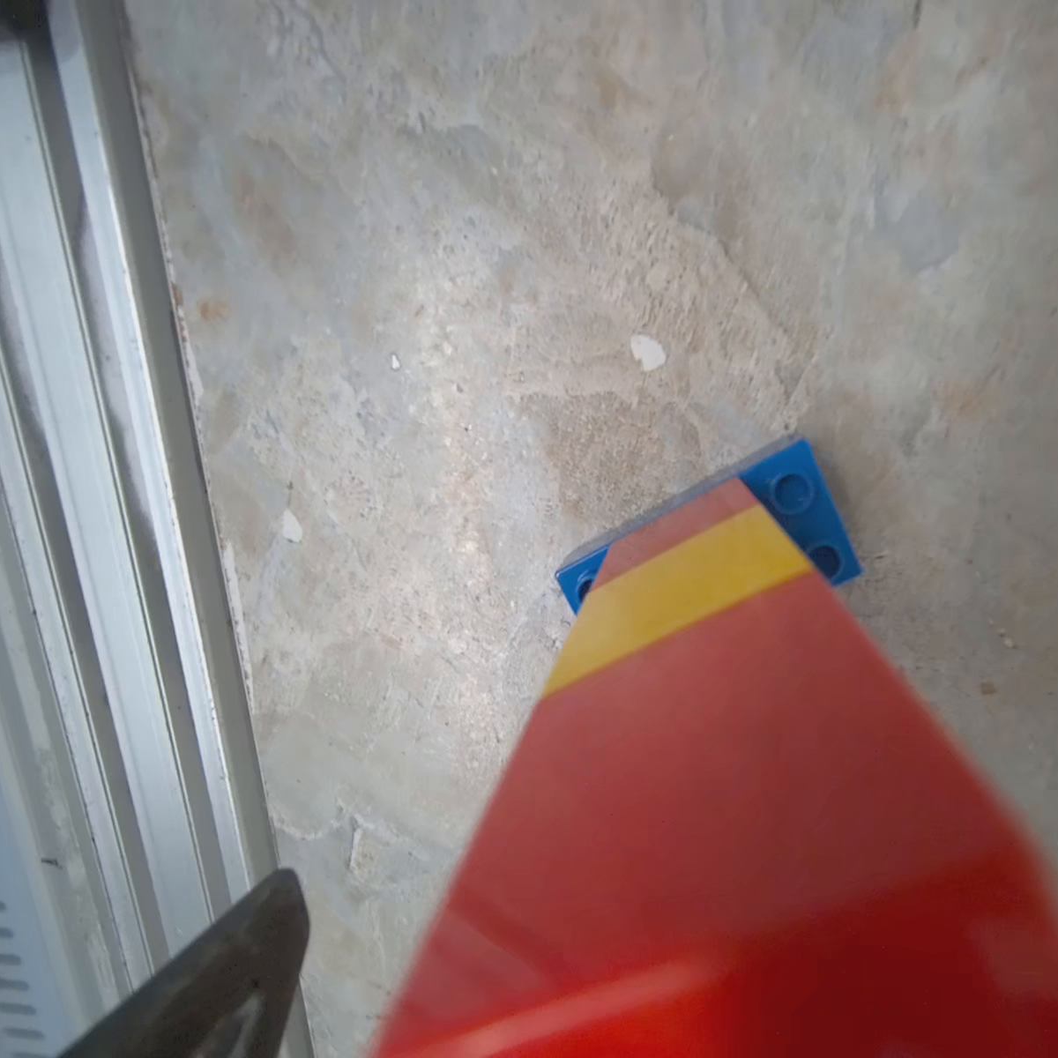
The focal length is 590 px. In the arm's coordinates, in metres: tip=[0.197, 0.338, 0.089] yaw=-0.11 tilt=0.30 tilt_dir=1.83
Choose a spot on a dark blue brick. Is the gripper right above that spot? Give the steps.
Dark blue brick: pixel (804, 509)
Where the gripper would land: (628, 699)
Offset right in the picture ≈ 0.039 m
Offset up in the picture ≈ 0.053 m
Picture right, in the arm's axes = (cos(yaw), sin(yaw)) = (cos(-0.11), sin(-0.11)) = (0.994, -0.110)
Picture up, in the arm's axes = (-sin(yaw), cos(yaw)) = (0.110, 0.994)
Move = offset right · picture right + offset up · picture up = 0.039 · (0.994, -0.110) + 0.053 · (0.110, 0.994) = (0.045, 0.048) m
Target = tip + move = (0.197, 0.338) + (0.045, 0.048) = (0.242, 0.386) m
Distance to move = √(0.045² + 0.048²) = 0.066 m
Lined up (within 0.02 m)? 0.066 ≥ 0.02, so no
